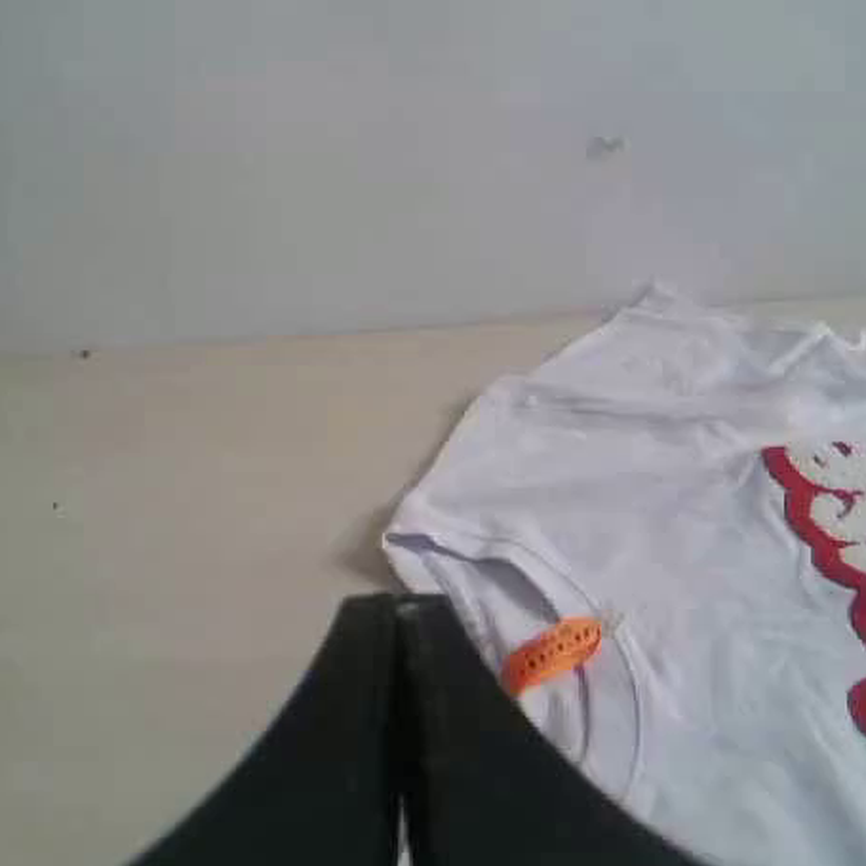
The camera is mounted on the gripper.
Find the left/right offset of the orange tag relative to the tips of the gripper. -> right by 7.1 centimeters
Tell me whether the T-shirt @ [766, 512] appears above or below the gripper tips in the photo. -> above
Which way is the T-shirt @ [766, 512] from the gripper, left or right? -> right
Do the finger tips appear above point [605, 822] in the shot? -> yes
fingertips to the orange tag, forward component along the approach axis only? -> 21.6 centimeters
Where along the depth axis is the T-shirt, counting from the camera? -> 44.6 centimeters
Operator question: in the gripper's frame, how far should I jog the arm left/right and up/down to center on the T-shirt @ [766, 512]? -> right by 17.8 centimeters / down by 12.8 centimeters
